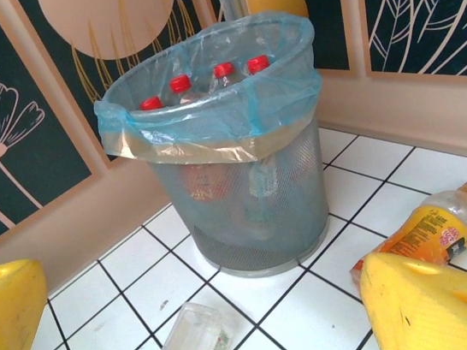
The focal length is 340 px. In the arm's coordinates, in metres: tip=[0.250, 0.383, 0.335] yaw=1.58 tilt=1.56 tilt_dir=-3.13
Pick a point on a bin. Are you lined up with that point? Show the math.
Bin: at (176, 142)
Where the gripper would land if lowered straight down: below the picture
Error right in the picture ~ -0.039 m
Error up in the picture ~ 0.218 m
Picture right, in the arm's axes = (cos(yaw), sin(yaw)) = (cos(1.58), sin(1.58)) = (-0.009, 1.000)
Picture up, in the arm's axes = (-sin(yaw), cos(yaw)) = (-1.000, -0.009)
Move = error right * picture right + error up * picture up = -0.039 * (-0.009, 1.000) + 0.218 * (-1.000, -0.009) = (-0.218, -0.041) m
Goal = tip + move = (0.250, 0.383) + (-0.218, -0.041) = (0.032, 0.342) m
Length of the move = sqrt((-0.218)**2 + (-0.041)**2) = 0.222 m
Lined up (within 0.02 m)? 0.222 >= 0.02, so no
